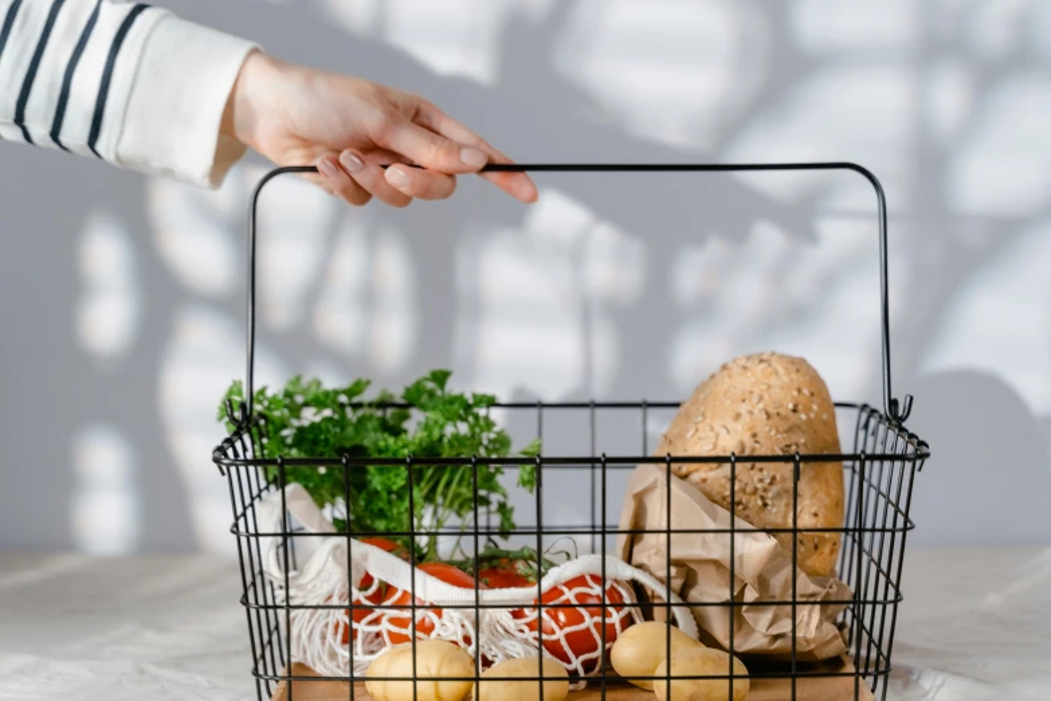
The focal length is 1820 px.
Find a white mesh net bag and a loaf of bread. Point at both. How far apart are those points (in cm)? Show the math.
White mesh net bag: at (439, 602), depth ≈ 90.4 cm
Loaf of bread: at (767, 429), depth ≈ 98.4 cm
Offset in the image plane ≈ 19.2 cm
Depth offset = 98.4 - 90.4 = 8.0 cm
Straight-line distance = sqrt(offset in the image plane^2 + depth offset^2) = sqrt(19.2^2 + 8.0^2) = 20.8 cm
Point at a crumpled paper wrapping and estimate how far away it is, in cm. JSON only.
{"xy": [714, 572], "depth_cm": 93.2}
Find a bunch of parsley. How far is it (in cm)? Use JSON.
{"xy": [388, 438], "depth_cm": 101.3}
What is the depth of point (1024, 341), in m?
1.29
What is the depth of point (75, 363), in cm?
128.7
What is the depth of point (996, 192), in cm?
127.2
